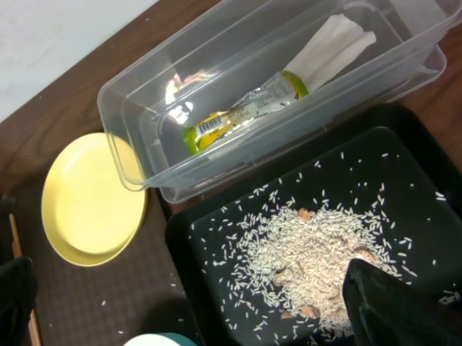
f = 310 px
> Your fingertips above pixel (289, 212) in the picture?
No.
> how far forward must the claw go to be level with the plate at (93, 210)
Depth-wise, along the approach, the plate at (93, 210) lies in front of the fingers by 31.2 cm.
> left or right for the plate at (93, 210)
Relative to my fingers, the plate at (93, 210) is on my left.
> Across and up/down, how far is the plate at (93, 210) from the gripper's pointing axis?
To center the plate at (93, 210) on the tool axis, the gripper moves 13.4 cm to the left and 16.6 cm down.
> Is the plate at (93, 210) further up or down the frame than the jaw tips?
The plate at (93, 210) is further up in the frame.
